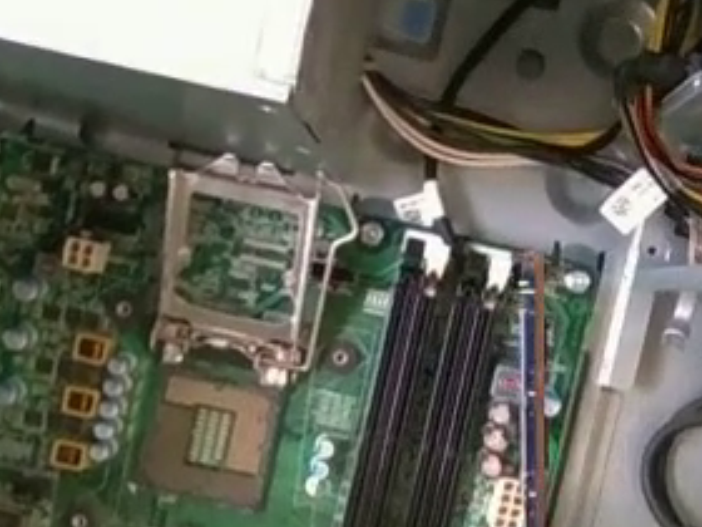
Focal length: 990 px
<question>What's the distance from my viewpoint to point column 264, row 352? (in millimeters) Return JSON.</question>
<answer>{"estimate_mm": 338}</answer>
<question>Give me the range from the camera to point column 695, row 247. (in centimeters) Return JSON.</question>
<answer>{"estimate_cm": 30.0}</answer>
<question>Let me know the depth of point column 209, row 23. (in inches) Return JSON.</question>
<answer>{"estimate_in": 7.9}</answer>
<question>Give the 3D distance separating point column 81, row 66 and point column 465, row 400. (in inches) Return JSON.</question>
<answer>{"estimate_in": 6.7}</answer>
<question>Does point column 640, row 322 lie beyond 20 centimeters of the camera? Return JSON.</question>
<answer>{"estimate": true}</answer>
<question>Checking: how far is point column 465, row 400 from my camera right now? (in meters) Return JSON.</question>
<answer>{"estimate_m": 0.331}</answer>
